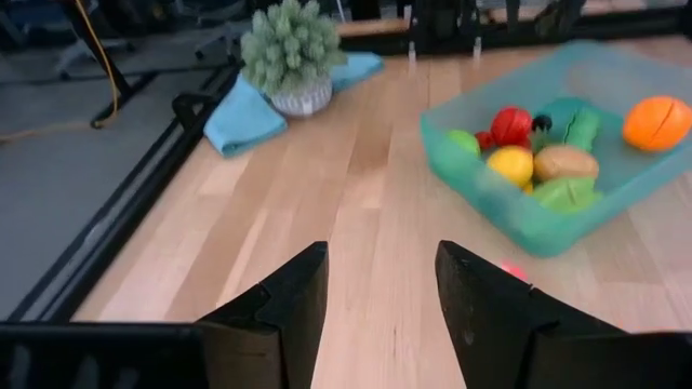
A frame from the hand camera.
Prompt: Would packing the yellow lemon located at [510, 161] away shrink the tally of items right of the gripper in the camera's view?
Response: yes

Prompt: Counting everything to the gripper's left as seen by the camera, is the yellow lemon one of the things counted?
Response: no

